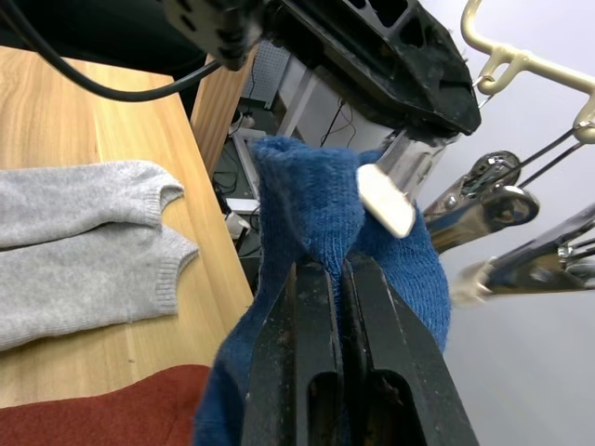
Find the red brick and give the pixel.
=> I can't answer that: there isn't a red brick in the photo.
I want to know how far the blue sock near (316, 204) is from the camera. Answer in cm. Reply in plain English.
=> In camera coordinates, the blue sock near (316, 204) has a depth of 9.3 cm.
